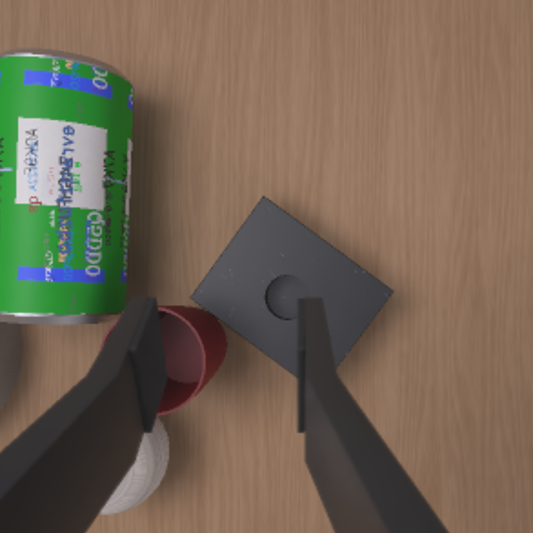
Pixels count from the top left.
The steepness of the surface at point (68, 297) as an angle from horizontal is 36°.
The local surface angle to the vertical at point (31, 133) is 84°.
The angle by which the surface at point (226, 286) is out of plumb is 90°.
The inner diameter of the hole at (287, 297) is 0.022 metres.
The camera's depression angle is 82°.
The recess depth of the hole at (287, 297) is 0.008 metres.
